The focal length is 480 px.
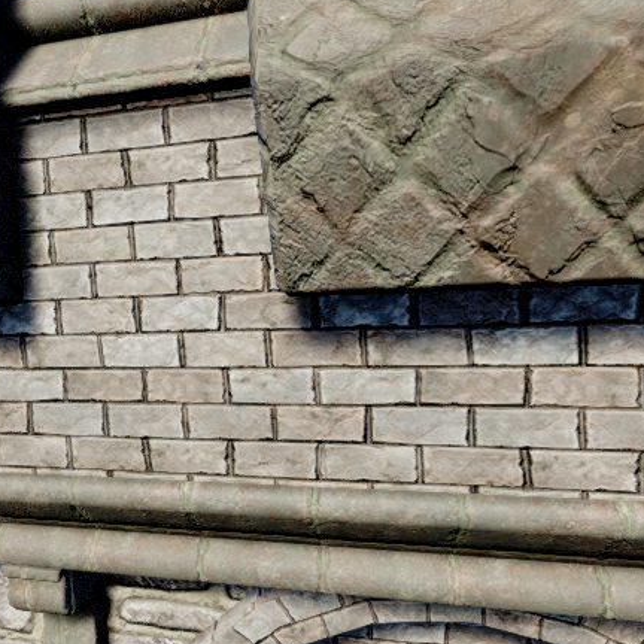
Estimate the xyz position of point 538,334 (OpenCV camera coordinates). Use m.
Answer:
(0.75, 0.04, 1.79)

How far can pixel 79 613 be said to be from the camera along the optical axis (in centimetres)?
249

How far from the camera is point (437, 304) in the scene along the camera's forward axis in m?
1.81

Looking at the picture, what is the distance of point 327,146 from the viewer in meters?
1.36

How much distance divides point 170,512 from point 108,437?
1.37ft

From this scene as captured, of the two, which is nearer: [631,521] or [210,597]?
[631,521]

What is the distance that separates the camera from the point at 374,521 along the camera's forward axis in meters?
1.86

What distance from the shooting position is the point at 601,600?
1.92 meters

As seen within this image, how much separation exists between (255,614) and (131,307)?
5.57 feet

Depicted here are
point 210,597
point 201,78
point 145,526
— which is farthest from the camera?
point 210,597

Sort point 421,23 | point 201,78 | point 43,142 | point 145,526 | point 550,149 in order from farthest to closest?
point 145,526 > point 43,142 > point 201,78 > point 550,149 > point 421,23

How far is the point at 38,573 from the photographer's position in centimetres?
221

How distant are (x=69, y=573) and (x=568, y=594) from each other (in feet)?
7.35

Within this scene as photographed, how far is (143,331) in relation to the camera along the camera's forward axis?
75.9 inches

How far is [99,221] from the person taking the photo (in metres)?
1.90

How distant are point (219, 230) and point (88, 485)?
1.23 meters

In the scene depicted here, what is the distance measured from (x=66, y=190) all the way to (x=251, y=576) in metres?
1.83

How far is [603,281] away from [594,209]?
235mm

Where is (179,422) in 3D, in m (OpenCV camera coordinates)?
(-0.60, 0.42, 1.95)

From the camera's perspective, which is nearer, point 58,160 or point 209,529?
point 58,160

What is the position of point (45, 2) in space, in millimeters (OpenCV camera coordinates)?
(-1157, -1336, 1855)

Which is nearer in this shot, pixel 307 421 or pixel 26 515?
pixel 307 421

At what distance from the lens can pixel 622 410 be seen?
1.79 metres
